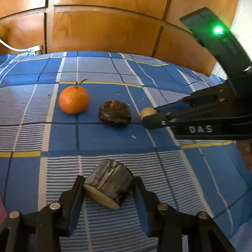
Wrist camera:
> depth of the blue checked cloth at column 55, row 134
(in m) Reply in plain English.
It's about 0.159m away.
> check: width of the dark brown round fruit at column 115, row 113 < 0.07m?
yes
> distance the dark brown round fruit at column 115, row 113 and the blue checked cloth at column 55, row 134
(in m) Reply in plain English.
About 0.078m, straight-line.
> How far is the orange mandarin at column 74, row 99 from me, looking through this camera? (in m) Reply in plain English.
I'd say 0.168m.
